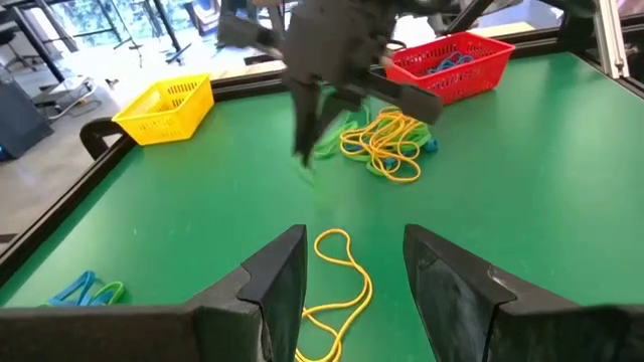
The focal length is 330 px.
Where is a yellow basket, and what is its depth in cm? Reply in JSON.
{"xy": [162, 117], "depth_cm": 48.2}
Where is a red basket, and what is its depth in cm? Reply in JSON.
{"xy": [470, 78], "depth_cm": 43.6}
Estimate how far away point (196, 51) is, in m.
3.618
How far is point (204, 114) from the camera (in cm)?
56.9
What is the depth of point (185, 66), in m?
3.410
